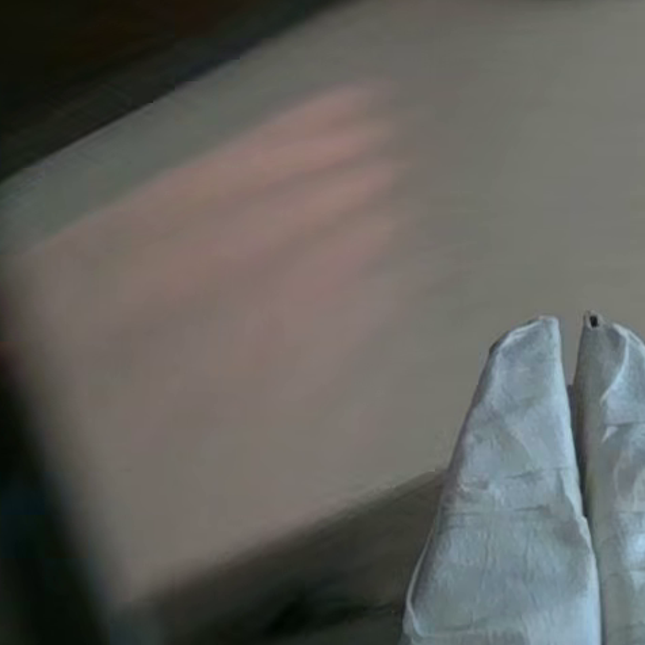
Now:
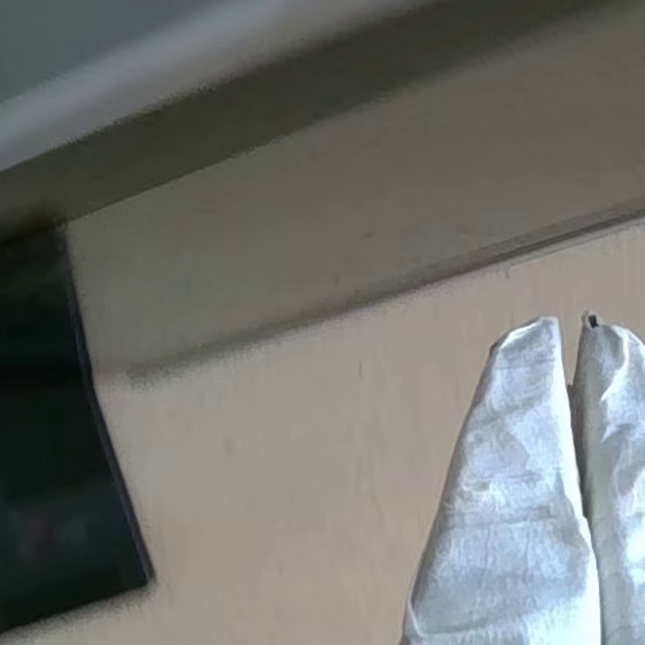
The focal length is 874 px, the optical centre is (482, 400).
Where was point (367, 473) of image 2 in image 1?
[175, 334]
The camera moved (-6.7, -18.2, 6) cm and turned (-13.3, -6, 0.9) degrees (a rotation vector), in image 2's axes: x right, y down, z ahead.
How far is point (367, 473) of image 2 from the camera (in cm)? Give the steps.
Match in image 1: (175, 334)
Lens distortion: small
With the camera's turn undone = (175, 334) rotated by (13.3, 6, -0.9) degrees = (261, 132)
Parallax in y = 132 - 473 = -341 px
Pixels from centre = 132 - 400 = -268 px
Depth = (focal length * move down - pixels from centre * move ahead) / parallax = (874 * (-18.2) - (-268) * 6) / (-341) = (-15906.8 - (-1608)) / (-341) = -14298.8 / (-341) = 41.9 cm
